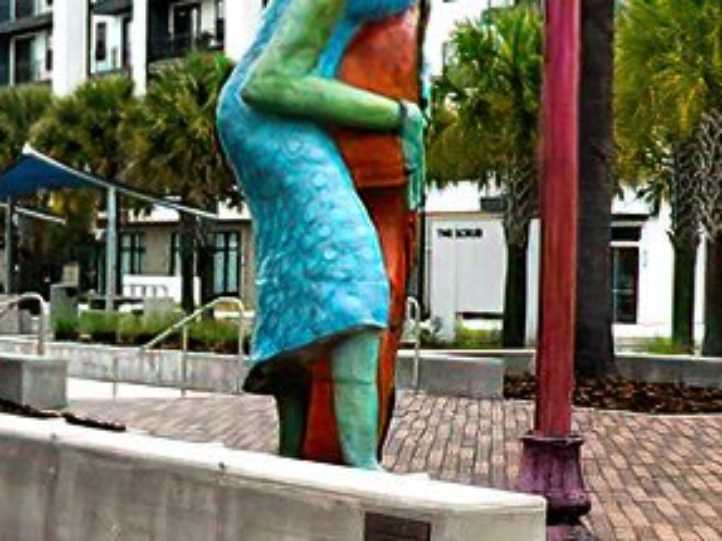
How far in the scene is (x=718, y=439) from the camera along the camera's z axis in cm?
1338

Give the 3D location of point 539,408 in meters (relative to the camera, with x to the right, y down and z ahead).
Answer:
(0.61, 0.50, 7.46)

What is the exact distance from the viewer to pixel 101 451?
7.15m

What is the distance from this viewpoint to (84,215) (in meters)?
44.3

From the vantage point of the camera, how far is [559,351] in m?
7.22

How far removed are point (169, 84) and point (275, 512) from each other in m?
33.4

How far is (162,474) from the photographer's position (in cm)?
679

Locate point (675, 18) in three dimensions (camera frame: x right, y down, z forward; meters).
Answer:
(3.33, -2.76, 23.00)

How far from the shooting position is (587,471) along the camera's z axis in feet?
36.4

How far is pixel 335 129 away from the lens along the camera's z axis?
7.27m

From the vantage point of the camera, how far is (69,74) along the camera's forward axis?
57865 mm

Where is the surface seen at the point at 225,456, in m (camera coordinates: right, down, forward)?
(-0.47, 0.63, 6.75)

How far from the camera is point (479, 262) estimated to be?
1329 inches
